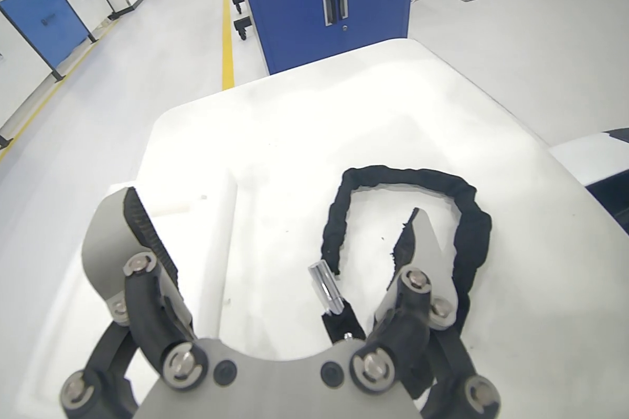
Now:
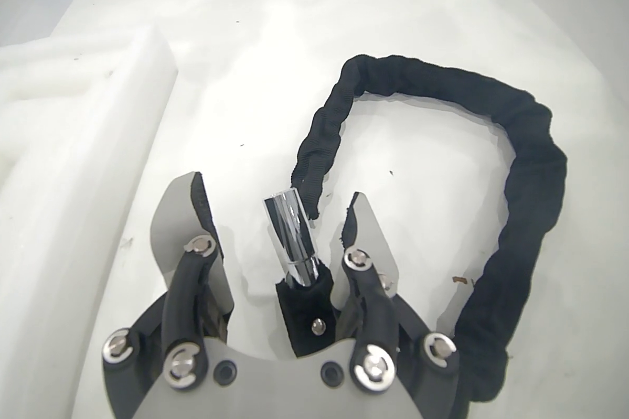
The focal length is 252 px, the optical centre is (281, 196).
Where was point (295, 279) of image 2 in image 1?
[331, 311]
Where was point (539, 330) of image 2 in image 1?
[487, 329]
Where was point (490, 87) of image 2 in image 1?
[436, 177]
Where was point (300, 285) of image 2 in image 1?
[335, 314]
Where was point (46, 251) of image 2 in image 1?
[191, 310]
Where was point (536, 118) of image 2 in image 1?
[466, 193]
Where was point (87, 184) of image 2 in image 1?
[206, 269]
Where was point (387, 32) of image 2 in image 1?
[371, 138]
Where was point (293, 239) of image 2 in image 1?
[326, 288]
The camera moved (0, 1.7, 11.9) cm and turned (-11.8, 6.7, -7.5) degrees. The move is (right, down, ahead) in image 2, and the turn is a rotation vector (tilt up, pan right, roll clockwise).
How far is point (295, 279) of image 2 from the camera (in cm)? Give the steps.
In image 1: (331, 311)
Lens distortion: small
Without the rotation = (331, 311) rotated by (11.8, -6.7, 7.5) degrees = (288, 255)
Shift in y = 255 - 279 = -24 px
Pixels from centre = 255 - 196 = 59 px
Depth = (focal length * move down - pixels from centre * move ahead) / shift = (252 * 1.7 - 59 * 11.9) / (-24) = (428.4 - 702.1) / (-24) = -273.7 / (-24) = 11.4 cm
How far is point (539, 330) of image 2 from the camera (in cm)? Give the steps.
In image 1: (487, 329)
Lens distortion: too large to triangulate
Depth ~ 12.1 cm
